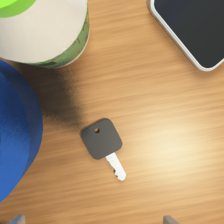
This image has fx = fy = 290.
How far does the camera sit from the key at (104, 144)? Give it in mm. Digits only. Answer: 229
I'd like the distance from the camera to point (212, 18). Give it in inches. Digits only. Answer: 8.6
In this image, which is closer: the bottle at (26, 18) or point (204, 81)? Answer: bottle at (26, 18)
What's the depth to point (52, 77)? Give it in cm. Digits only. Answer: 22.4
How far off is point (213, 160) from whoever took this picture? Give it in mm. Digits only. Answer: 240
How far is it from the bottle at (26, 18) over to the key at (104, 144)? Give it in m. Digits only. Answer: 0.139
